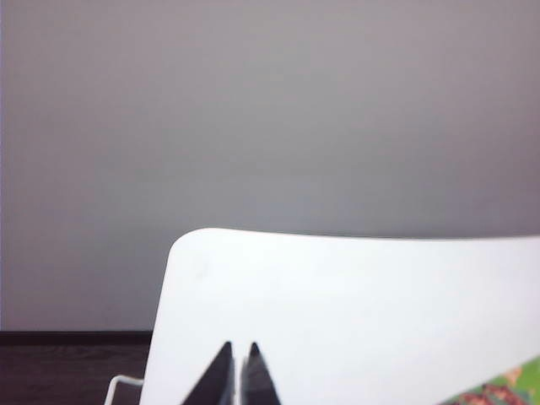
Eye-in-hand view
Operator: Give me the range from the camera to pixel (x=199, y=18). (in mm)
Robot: 655 mm
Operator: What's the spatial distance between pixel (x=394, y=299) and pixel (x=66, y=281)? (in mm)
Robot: 894 mm
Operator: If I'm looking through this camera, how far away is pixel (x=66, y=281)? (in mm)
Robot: 999 mm
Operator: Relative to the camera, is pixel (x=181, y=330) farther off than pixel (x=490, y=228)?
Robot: no
